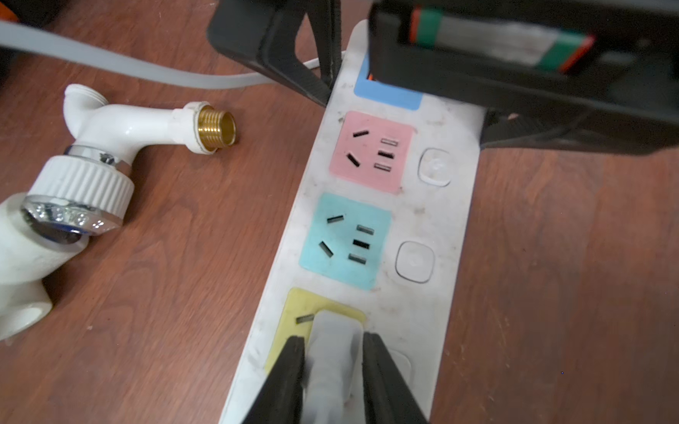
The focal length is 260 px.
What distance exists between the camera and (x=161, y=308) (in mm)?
141

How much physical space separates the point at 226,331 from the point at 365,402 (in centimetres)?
8.3

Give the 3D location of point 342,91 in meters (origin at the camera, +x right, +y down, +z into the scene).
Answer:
(0.002, -0.057, 0.130)

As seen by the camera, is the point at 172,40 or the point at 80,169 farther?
the point at 172,40

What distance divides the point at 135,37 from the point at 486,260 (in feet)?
0.882

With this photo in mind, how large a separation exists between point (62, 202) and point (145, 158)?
48 millimetres

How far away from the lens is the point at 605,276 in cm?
13.2

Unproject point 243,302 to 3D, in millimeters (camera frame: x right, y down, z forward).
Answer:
(-52, 45, 139)

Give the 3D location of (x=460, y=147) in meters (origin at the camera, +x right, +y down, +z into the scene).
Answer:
(0.057, -0.029, 0.121)

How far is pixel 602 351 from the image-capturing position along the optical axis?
0.125 meters

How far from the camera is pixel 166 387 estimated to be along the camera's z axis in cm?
13.3

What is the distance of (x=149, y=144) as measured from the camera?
15.0 centimetres

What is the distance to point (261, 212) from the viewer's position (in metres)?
0.149

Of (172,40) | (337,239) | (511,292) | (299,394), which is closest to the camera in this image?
(299,394)

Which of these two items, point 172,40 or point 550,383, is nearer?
point 550,383

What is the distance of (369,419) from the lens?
0.273 feet

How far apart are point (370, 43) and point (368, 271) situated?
7.8 centimetres

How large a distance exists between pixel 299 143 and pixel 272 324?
0.096 meters

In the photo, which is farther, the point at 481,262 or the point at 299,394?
the point at 481,262

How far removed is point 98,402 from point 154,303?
0.050 meters

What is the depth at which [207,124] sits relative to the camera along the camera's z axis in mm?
139

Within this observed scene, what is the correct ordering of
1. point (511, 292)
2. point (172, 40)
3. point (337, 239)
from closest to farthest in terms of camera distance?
1. point (337, 239)
2. point (511, 292)
3. point (172, 40)

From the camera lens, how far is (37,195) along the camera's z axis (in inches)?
4.74
